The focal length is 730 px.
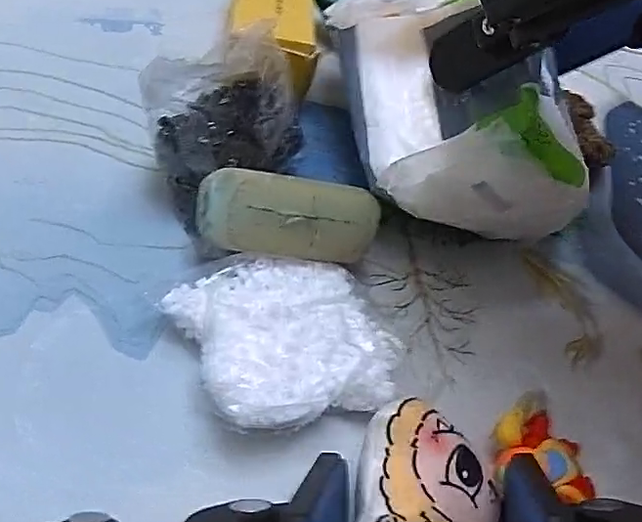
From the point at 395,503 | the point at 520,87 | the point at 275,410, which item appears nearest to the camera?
the point at 395,503

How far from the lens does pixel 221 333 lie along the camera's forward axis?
18.4cm

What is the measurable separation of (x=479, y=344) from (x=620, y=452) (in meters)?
0.056

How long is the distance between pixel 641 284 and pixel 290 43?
0.525 ft

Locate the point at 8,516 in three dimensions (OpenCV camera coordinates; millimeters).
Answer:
(-76, 58, 155)

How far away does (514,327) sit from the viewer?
0.761ft

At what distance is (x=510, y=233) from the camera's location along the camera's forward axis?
0.235m

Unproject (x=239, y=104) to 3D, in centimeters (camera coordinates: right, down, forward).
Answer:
(-2.6, -4.8, 22.2)

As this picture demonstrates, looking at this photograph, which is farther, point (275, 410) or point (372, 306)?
point (372, 306)

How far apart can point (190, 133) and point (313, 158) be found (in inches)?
2.31

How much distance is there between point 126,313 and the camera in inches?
7.88

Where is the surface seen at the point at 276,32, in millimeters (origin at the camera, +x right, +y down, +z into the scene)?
(-17, -81, 252)

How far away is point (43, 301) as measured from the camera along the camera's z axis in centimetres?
19.6

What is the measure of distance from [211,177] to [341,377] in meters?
0.065

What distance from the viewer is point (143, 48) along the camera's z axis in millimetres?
282

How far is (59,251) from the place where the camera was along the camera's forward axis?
0.684 ft

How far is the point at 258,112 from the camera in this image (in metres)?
0.223

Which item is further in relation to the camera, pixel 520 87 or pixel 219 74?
pixel 219 74

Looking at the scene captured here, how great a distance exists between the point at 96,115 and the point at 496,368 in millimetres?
162

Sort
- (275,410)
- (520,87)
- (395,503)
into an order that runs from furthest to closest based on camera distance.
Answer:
1. (520,87)
2. (275,410)
3. (395,503)

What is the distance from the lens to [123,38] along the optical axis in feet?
0.928

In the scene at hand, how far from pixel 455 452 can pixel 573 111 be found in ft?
0.711
